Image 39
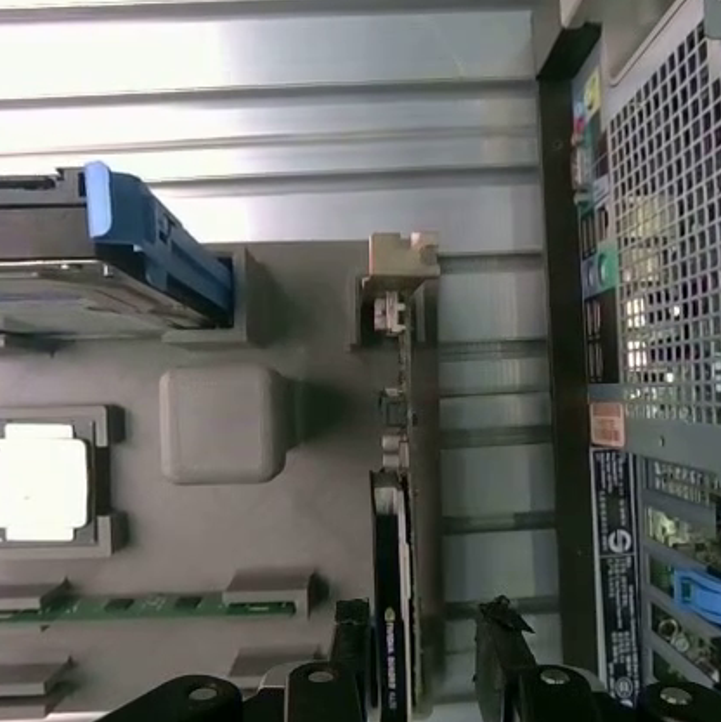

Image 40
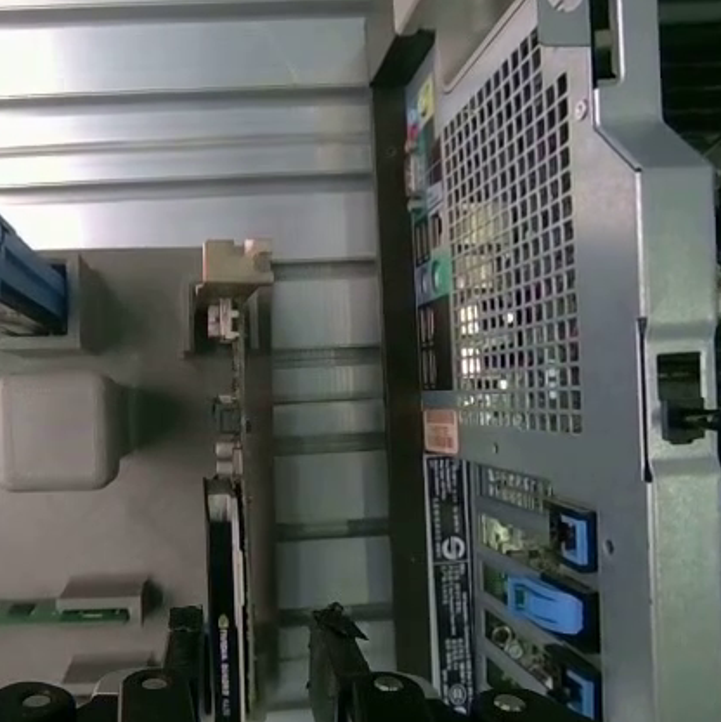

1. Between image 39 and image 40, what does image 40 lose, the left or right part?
left
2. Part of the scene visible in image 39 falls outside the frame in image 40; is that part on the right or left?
left
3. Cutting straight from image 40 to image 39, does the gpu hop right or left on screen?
right
